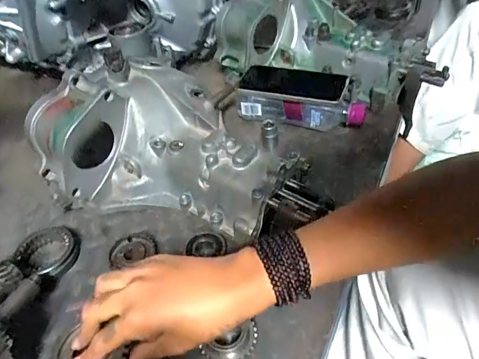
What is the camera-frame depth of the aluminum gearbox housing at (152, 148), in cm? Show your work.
Opposite edges: (26, 120), (280, 165)
Actual size across the view: about 34.1 cm
Size in pixels = sqrt((280 - 26)^2 + (165 - 120)^2) = 258 px
Focal length: about 410 px
Distance = focal length * actual size / size in pixels = 410 * 34.1 / 258 = 54.2 cm
